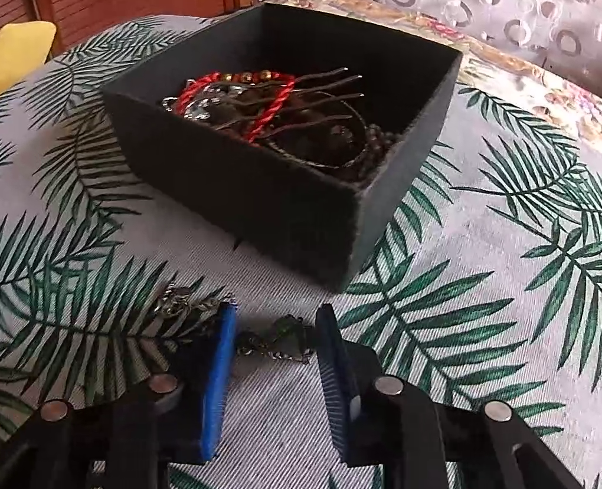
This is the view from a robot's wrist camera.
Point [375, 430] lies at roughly 7.3cm from the camera.
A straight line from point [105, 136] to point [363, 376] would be 20.6cm long.
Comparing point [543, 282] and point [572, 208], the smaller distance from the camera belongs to point [543, 282].
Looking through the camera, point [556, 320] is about 13.0cm away.
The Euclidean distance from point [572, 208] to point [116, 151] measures 27.2cm.
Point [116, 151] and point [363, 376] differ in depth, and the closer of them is point [363, 376].
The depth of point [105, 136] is 19.9cm.
